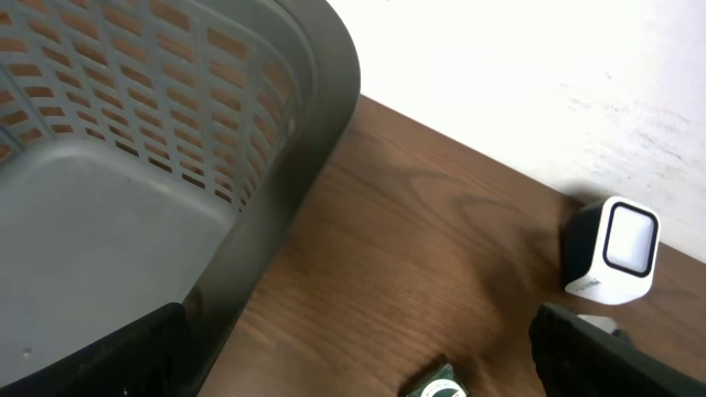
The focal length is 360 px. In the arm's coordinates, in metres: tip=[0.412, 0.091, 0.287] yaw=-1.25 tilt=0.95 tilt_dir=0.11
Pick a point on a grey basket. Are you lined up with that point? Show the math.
Grey basket: at (174, 98)
Spot straight below the gripper: (267, 362)
Offset right in the picture ≈ -0.097 m
Offset up in the picture ≈ 0.160 m
Picture right, in the arm's axes = (cos(yaw), sin(yaw)) = (cos(-1.25), sin(-1.25)) = (0.315, -0.949)
Picture up, in the arm's axes = (-sin(yaw), cos(yaw)) = (0.949, 0.315)
Move = offset right × picture right + offset up × picture up = -0.097 × (0.315, -0.949) + 0.160 × (0.949, 0.315) = (0.121, 0.142) m
Goal = tip + move = (0.412, 0.091) + (0.121, 0.142) = (0.533, 0.233) m
Distance to move = √(0.121² + 0.142²) = 0.187 m
Lined up (within 0.02 m)? 0.187 ≥ 0.02, so no
